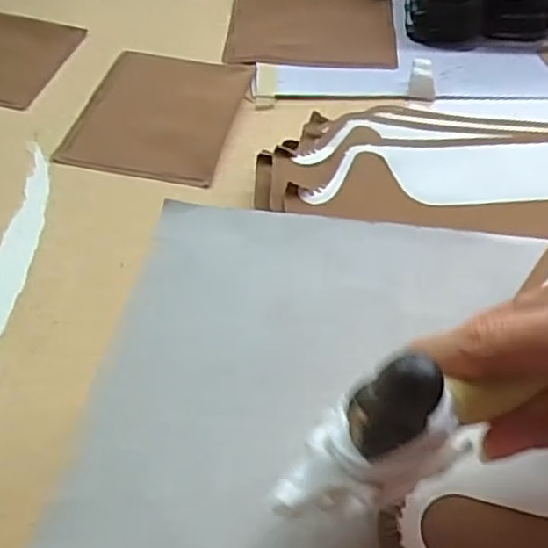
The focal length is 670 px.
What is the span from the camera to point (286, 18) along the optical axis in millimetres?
759

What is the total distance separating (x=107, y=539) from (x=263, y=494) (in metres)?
0.06

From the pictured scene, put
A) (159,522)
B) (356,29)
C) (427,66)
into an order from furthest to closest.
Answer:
(356,29), (427,66), (159,522)

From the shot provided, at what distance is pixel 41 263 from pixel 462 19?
50.6cm

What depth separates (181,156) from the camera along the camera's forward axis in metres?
0.60

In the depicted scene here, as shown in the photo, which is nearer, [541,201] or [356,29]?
[541,201]

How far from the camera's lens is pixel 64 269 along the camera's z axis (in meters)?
0.52

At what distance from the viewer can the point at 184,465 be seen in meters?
0.28

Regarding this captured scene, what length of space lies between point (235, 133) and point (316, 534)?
0.44 meters

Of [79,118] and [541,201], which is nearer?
[541,201]

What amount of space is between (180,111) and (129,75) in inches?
3.11

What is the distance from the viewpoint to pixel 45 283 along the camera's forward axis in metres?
0.51

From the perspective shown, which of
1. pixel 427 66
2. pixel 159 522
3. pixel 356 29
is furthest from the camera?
pixel 356 29

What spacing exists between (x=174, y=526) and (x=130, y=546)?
0.70 inches

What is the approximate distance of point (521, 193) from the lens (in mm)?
542

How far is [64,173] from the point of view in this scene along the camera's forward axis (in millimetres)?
587

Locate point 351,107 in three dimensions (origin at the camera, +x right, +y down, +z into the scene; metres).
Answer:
(0.076, -0.162, 0.648)

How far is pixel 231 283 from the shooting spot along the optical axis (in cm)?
33.7

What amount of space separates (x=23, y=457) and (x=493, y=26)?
0.63 meters

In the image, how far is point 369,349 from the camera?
31.0cm

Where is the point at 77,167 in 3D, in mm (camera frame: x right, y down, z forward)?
(-173, -94, 591)

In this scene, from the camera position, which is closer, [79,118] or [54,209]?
[54,209]

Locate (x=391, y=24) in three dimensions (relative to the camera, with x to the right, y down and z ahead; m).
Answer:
(0.133, -0.283, 0.752)
